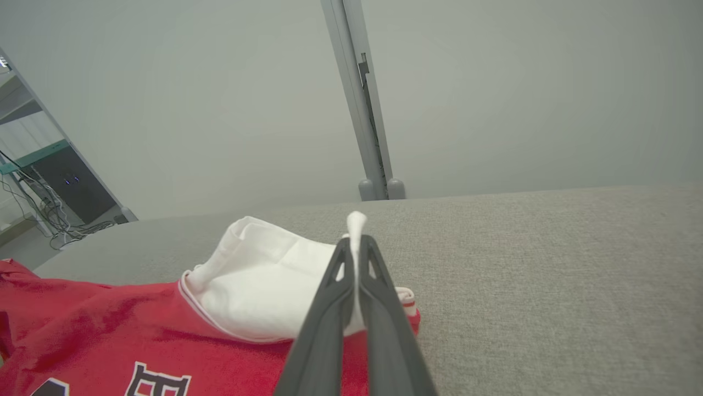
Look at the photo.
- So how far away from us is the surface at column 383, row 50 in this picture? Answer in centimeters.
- 48.7cm or so.
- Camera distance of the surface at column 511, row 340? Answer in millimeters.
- Roughly 149mm.
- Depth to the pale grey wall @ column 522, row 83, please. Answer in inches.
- 17.7in or so.
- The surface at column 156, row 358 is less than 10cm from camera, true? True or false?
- false
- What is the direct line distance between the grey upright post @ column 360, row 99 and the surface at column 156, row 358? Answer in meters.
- approx 0.540m
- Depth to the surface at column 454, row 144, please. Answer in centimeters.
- Maybe 54.8cm.
